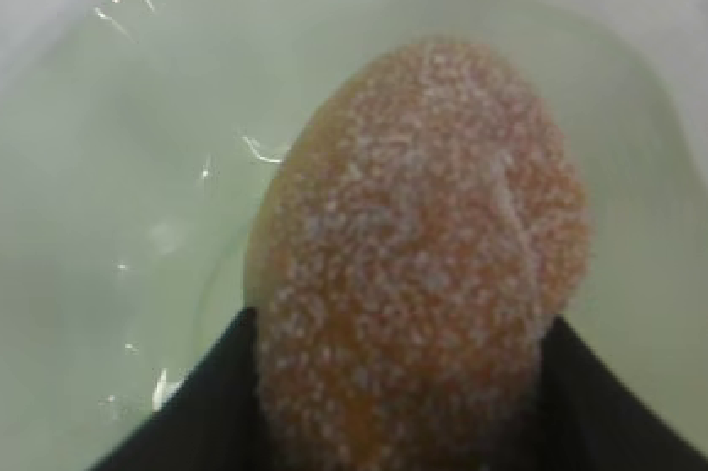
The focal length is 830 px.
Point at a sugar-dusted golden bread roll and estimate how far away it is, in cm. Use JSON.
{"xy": [418, 254], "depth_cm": 9.4}
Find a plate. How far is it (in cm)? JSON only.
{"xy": [80, 242], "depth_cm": 24.6}
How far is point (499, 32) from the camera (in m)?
0.23
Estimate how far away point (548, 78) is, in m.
0.23
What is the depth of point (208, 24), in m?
0.24
